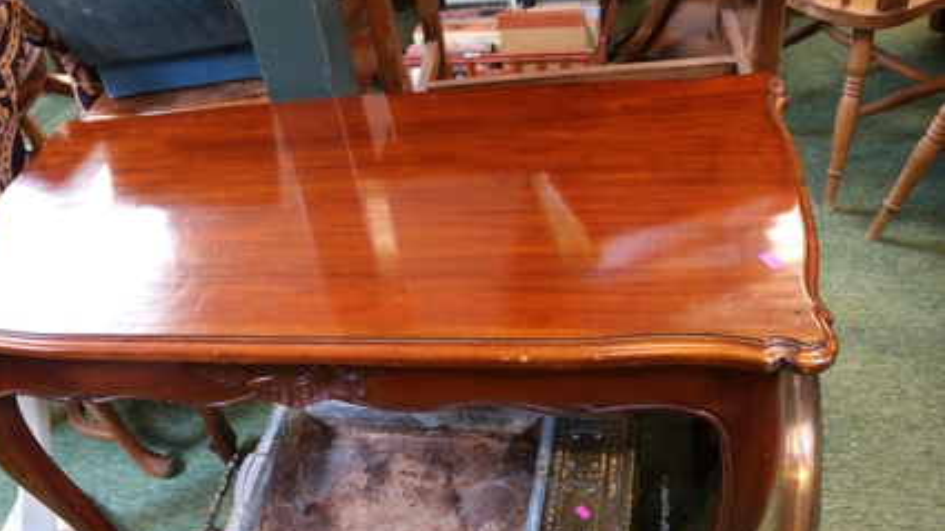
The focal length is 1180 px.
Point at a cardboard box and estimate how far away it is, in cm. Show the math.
Location: (543, 32)
Opposite edges: (501, 32), (588, 32)
Size in the image = 588 - 501 = 87 px
Real size ≈ 17.2 cm
Distance = focal length · real size / size in the image = 1180 · 17.2 / 87 = 233.3 cm
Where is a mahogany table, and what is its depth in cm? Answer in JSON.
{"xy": [419, 283], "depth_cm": 134.5}
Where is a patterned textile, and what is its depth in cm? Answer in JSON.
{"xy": [3, 83], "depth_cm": 184.0}
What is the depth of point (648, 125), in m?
1.474
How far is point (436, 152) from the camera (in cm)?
151.3
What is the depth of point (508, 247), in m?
1.358
